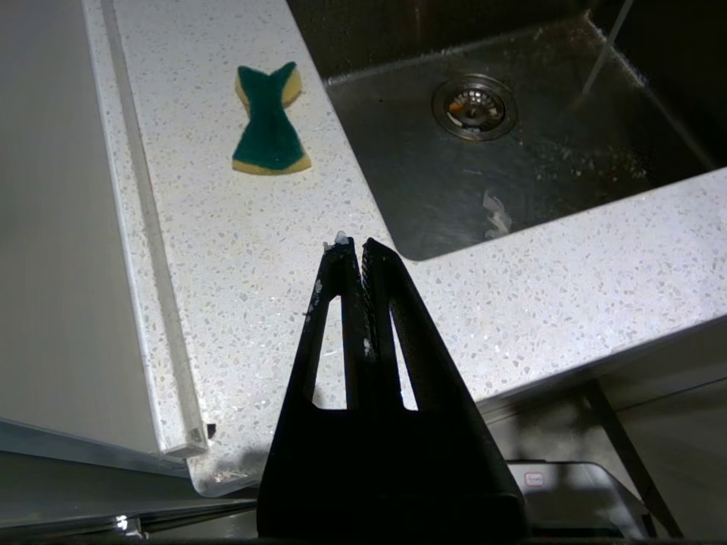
Question: Would you say the drain is wider than 19 cm?
Answer: nope

Question: Is the sponge nearer to the camera than the drain, or the other way round? Reply in plain English.
Answer: The sponge sits closer.

